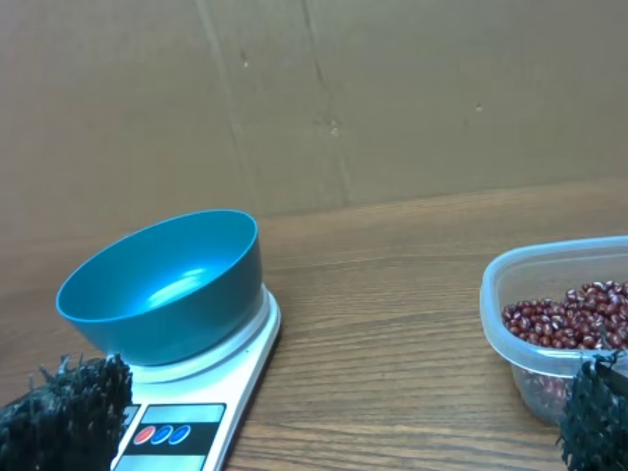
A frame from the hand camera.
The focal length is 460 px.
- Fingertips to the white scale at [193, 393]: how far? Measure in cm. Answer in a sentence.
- Measured from the fingertips, the white scale is 29.2 cm away.
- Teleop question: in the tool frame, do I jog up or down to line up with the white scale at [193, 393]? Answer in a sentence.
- To aim directly at the white scale at [193, 393], the end effector must shift, in its own frame, down.
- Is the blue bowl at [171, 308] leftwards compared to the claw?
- yes
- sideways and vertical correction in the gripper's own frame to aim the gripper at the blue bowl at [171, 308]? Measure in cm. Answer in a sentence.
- The alignment correction needed for the blue bowl at [171, 308] in the end effector's frame is 12.7 cm to the left and 11.6 cm down.
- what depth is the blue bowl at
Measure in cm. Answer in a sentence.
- The distance from the camera to the blue bowl is 31.4 cm.
